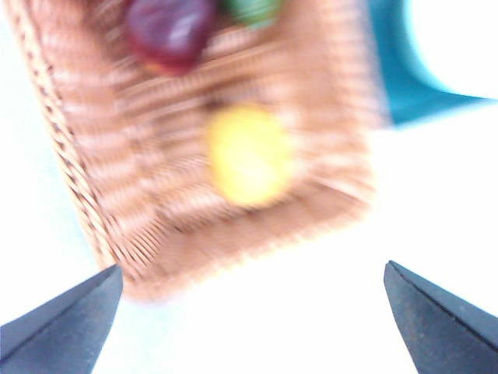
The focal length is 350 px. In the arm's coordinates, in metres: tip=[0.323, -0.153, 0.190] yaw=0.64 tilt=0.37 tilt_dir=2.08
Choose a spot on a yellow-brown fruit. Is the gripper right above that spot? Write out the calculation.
Yellow-brown fruit: pixel (250, 155)
Where the gripper would land: (247, 230)
Gap right in the picture ≈ 0.001 m
Gap up in the picture ≈ 0.052 m
Picture right, in the arm's axes = (cos(yaw), sin(yaw)) = (cos(0.64), sin(0.64)) = (0.802, 0.597)
Picture up, in the arm's axes = (-sin(yaw), cos(yaw)) = (-0.597, 0.802)
Move = gap right × picture right + gap up × picture up = 0.001 × (0.802, 0.597) + 0.052 × (-0.597, 0.802) = (-0.030, 0.042) m
Goal = tip + move = (0.323, -0.153) + (-0.030, 0.042) = (0.293, -0.111) m
Length of the move = √((-0.030)² + 0.042²) = 0.052 m
Lined up (within 0.02 m)? 0.052 ≥ 0.02, so no
